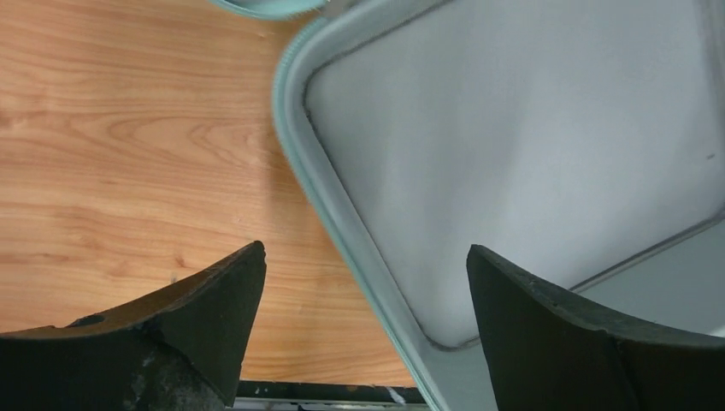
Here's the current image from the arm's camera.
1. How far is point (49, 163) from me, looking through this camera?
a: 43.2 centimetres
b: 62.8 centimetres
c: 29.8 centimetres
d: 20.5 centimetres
d
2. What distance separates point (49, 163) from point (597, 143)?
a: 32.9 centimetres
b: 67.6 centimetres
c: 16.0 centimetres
a
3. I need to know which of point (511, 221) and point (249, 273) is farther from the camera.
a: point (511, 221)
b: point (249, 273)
a
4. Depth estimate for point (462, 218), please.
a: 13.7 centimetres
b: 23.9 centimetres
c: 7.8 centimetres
b
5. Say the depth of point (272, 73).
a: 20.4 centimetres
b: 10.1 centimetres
a
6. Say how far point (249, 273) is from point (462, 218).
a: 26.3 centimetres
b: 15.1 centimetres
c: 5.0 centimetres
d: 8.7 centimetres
b
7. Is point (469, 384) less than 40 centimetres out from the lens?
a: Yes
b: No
a
